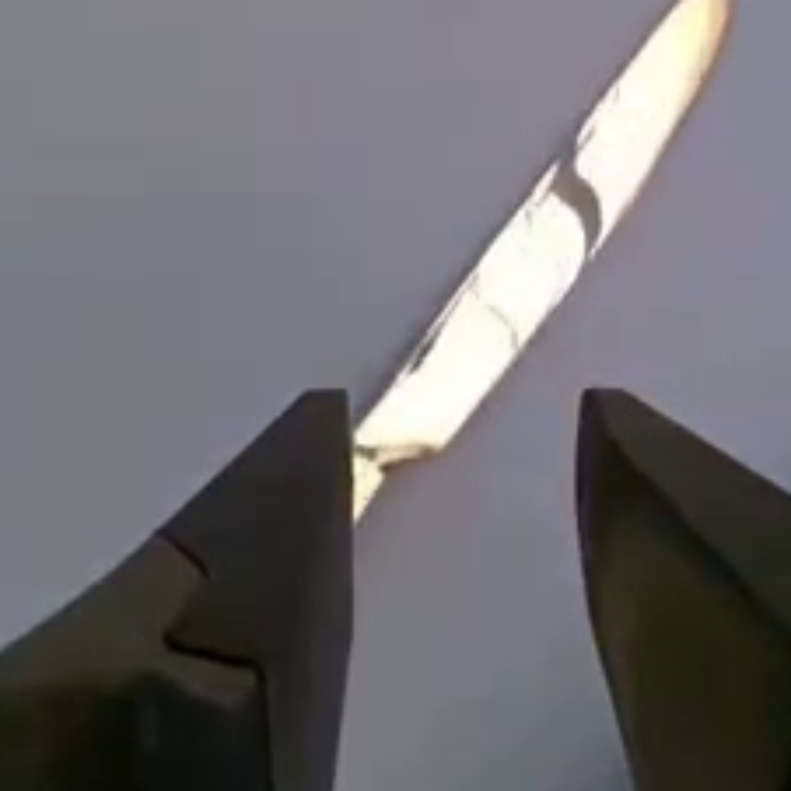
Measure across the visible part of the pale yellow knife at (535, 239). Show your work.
Real size: about 1.5 cm
Edge pixels: (509, 220), (579, 273)
Apparent size = sqrt((579 - 509)^2 + (273 - 220)^2) = 88 px
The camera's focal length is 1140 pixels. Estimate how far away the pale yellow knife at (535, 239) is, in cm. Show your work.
Distance = focal length * real size / apparent size = 1140 * 1.5 / 88 = 19.4 cm
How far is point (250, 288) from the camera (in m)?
0.192
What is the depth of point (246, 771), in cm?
5.2
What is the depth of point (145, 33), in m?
0.186
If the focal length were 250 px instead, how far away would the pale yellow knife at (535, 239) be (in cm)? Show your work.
Distance = focal length * real size / apparent size = 250 * 1.5 / 88 = 4.3 cm
